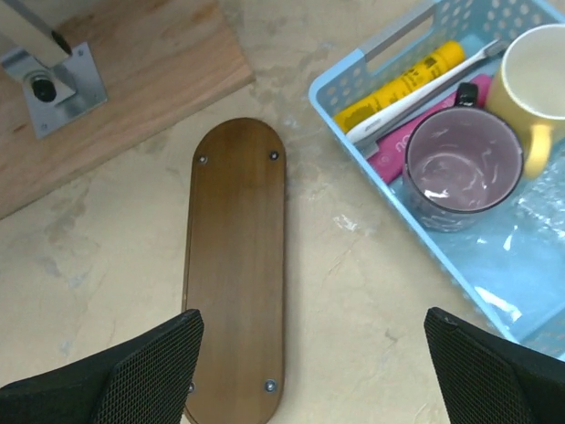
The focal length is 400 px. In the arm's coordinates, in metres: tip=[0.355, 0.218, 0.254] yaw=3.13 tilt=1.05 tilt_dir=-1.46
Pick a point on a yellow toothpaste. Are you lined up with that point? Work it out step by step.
Yellow toothpaste: at (445, 57)
Where the gripper would land, going straight down: (366, 328)
Error right in the image ≈ 0.093 m
Error up in the image ≈ 0.259 m
Image right, in the arm's axes = (cos(yaw), sin(yaw)) = (cos(3.13), sin(3.13)) = (-1.000, 0.012)
Image up, in the arm's axes = (-sin(yaw), cos(yaw)) = (-0.012, -1.000)
Move = error right × image right + error up × image up = 0.093 × (-1.000, 0.012) + 0.259 × (-0.012, -1.000) = (-0.096, -0.258) m
New position = tip + move = (0.355, 0.218) + (-0.096, -0.258) = (0.259, -0.040) m
Length of the move = √((-0.096)² + (-0.258)²) = 0.275 m
Lined up (within 0.02 m)? 0.275 ≥ 0.02, so no
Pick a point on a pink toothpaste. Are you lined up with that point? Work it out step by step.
Pink toothpaste: at (386, 162)
Where the gripper would land, going straight down: (366, 328)
Error right in the image ≈ 0.028 m
Error up in the image ≈ 0.159 m
Image right, in the arm's axes = (cos(yaw), sin(yaw)) = (cos(3.13), sin(3.13)) = (-1.000, 0.012)
Image up, in the arm's axes = (-sin(yaw), cos(yaw)) = (-0.012, -1.000)
Move = error right × image right + error up × image up = 0.028 × (-1.000, 0.012) + 0.159 × (-0.012, -1.000) = (-0.030, -0.159) m
New position = tip + move = (0.355, 0.218) + (-0.030, -0.159) = (0.325, 0.059) m
Length of the move = √((-0.030)² + (-0.159)²) = 0.162 m
Lined up (within 0.02 m)? 0.162 ≥ 0.02, so no
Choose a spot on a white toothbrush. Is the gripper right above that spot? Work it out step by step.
White toothbrush: at (373, 128)
Where the gripper would land, going straight down: (366, 328)
Error right in the image ≈ 0.018 m
Error up in the image ≈ 0.189 m
Image right, in the arm's axes = (cos(yaw), sin(yaw)) = (cos(3.13), sin(3.13)) = (-1.000, 0.012)
Image up, in the arm's axes = (-sin(yaw), cos(yaw)) = (-0.012, -1.000)
Move = error right × image right + error up × image up = 0.018 × (-1.000, 0.012) + 0.189 × (-0.012, -1.000) = (-0.020, -0.189) m
New position = tip + move = (0.355, 0.218) + (-0.020, -0.189) = (0.335, 0.029) m
Length of the move = √((-0.020)² + (-0.189)²) = 0.190 m
Lined up (within 0.02 m)? 0.190 ≥ 0.02, so no
